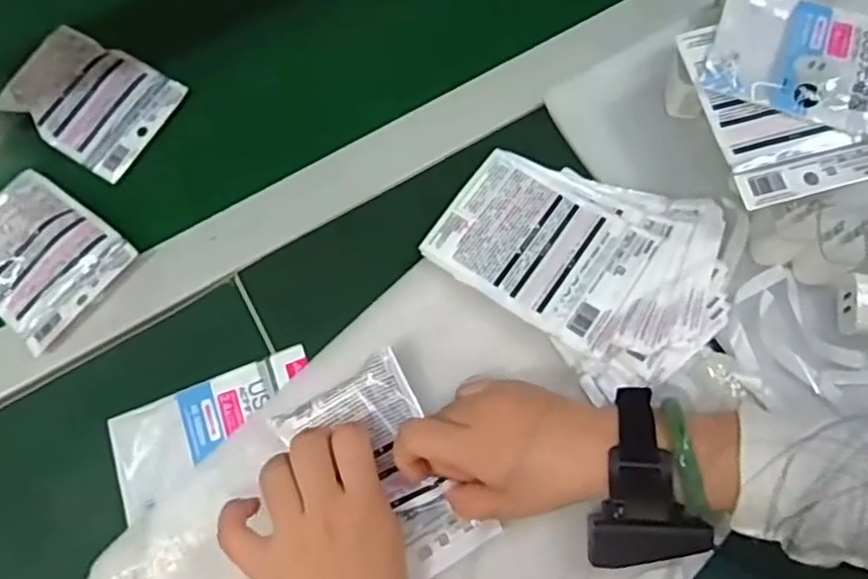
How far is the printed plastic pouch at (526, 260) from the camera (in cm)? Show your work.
Edge pixels: (459, 192), (620, 301)
Actual span ≈ 13.7 cm
Span in pixels = sqrt((620 - 459)^2 + (301 - 192)^2) = 194 px
Focal length ≈ 670 px
Depth = focal length * actual span / span in pixels = 670 * 13.7 / 194 = 47.3 cm
